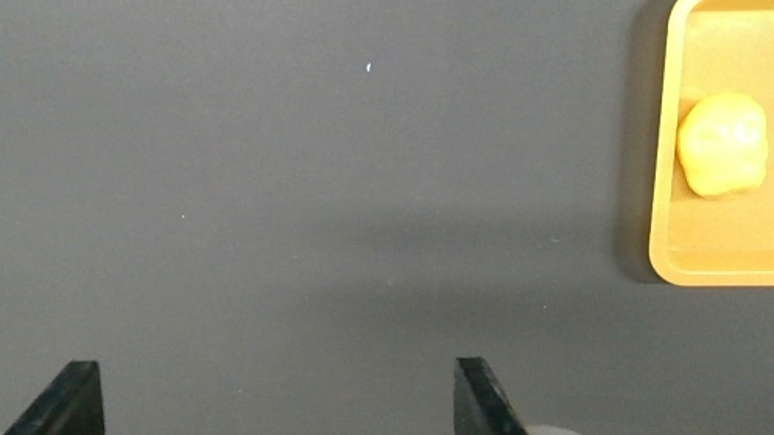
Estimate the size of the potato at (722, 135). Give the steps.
Physical size ~ 8.5 cm
Endpoints: (722, 92), (722, 195)
Size in the image = 195 - 92 = 103 px
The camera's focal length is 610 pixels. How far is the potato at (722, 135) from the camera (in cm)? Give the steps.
Distance from the camera = focal length * physical size / size in the image = 610 * 8.5 / 103 = 50.3 cm
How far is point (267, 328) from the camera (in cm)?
58.3
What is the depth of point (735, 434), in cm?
58.9
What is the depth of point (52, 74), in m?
0.55
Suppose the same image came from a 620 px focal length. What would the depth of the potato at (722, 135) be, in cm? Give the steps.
Distance from the camera = focal length * physical size / size in the image = 620 * 8.5 / 103 = 51.2 cm
